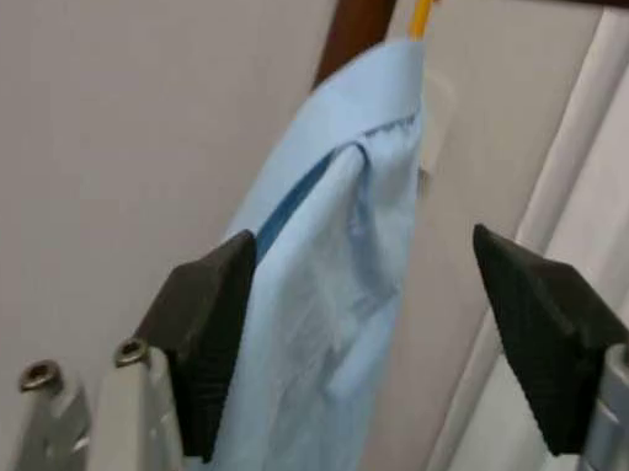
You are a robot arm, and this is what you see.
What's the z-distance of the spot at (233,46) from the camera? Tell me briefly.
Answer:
It's about 0.392 meters away.
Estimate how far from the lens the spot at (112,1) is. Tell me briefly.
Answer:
That's 0.351 meters.
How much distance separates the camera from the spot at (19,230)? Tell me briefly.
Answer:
About 0.371 meters.
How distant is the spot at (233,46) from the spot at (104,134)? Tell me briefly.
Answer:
About 0.134 meters apart.
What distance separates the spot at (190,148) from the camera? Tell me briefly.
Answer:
Estimated at 0.404 meters.
